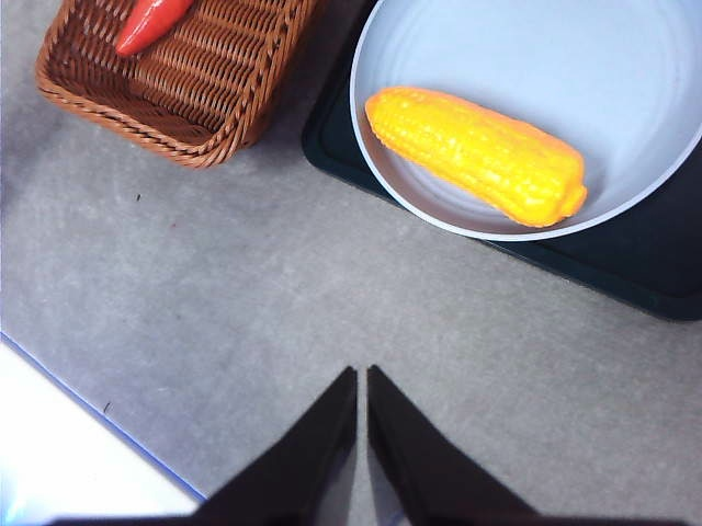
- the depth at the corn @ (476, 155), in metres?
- ~0.26 metres
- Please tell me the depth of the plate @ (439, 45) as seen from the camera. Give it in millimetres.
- ~324 millimetres
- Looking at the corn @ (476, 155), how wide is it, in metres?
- ~0.05 metres
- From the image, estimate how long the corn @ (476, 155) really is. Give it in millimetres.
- ~135 millimetres
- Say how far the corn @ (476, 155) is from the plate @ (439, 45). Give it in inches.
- ~4 inches
